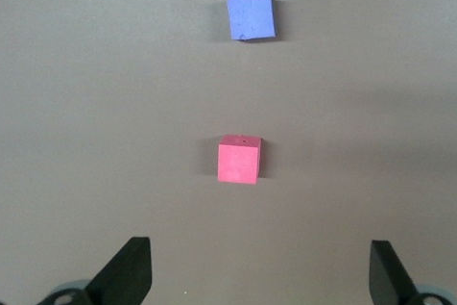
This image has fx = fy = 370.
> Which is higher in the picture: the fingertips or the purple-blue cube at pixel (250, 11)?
the purple-blue cube at pixel (250, 11)
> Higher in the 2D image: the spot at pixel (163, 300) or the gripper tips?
the gripper tips
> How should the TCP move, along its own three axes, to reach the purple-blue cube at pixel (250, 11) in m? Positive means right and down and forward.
-0.039, -0.184, 0.378
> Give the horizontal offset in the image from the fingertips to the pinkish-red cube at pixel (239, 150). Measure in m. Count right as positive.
-0.058
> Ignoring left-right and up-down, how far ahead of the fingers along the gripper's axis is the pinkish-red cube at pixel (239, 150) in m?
0.399
